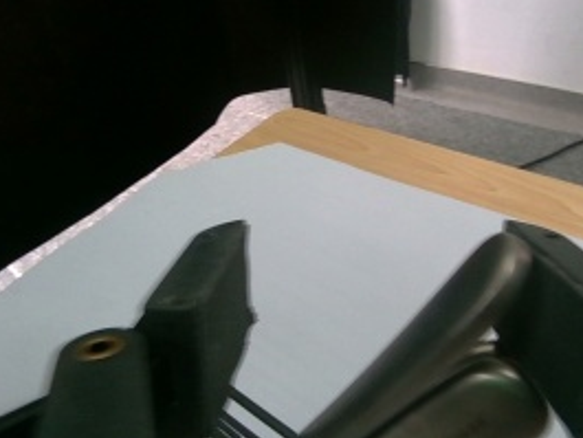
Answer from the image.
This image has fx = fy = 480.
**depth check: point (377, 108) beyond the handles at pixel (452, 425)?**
Yes

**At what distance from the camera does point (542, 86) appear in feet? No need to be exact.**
5 feet

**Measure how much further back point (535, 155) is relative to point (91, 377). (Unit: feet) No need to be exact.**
5 feet

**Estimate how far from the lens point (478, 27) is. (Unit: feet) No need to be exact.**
5 feet

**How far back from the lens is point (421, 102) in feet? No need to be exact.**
6 feet

